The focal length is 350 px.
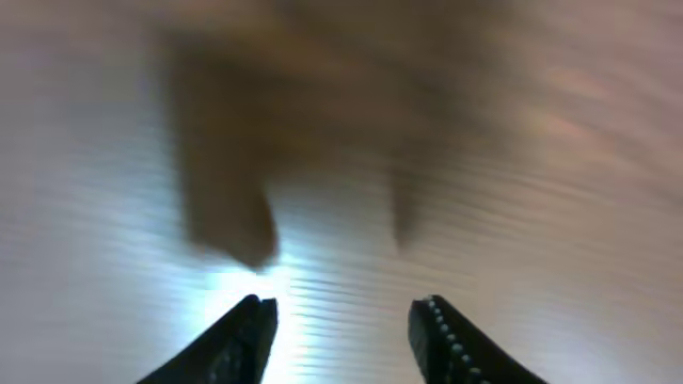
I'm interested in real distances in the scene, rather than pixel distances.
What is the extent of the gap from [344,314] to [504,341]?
7.7cm

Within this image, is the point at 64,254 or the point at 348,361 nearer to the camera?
the point at 64,254

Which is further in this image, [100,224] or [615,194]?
[615,194]

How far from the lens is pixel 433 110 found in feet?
0.344

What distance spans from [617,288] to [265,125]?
169 millimetres

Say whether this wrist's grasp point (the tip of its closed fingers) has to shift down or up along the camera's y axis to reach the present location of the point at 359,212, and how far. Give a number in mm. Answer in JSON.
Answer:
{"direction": "up", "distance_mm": 27}

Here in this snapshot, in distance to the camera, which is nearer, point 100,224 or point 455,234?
point 100,224

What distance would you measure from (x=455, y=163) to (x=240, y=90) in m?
0.069

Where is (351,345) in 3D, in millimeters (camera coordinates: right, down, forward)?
(3, 56, 128)

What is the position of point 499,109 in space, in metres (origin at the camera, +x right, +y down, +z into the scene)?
(0.050, -0.027, 0.110)

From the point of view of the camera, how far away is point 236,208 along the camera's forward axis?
100 mm

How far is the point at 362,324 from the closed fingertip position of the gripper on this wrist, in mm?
35

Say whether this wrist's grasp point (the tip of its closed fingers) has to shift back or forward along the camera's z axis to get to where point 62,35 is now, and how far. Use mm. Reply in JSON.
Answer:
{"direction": "back", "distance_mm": 18}

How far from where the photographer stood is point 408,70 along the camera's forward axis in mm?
99

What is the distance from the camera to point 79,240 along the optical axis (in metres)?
0.092

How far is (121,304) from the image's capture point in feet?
0.332

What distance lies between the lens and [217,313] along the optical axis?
0.110 metres

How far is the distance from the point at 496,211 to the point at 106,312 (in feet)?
0.426

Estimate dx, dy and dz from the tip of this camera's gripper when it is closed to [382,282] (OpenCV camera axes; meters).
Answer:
(0.014, -0.002, 0.027)

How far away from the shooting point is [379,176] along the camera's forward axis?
10.8 cm

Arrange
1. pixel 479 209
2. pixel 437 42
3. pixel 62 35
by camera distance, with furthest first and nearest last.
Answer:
pixel 479 209 → pixel 437 42 → pixel 62 35

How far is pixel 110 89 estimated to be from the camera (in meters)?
0.083

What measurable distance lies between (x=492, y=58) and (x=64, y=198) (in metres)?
0.125

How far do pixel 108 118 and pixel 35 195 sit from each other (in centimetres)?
2.7

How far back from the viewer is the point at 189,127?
90mm

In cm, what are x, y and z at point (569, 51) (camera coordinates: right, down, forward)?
(7.2, -4.5, 11.0)

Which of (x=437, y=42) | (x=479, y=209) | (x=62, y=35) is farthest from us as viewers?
(x=479, y=209)
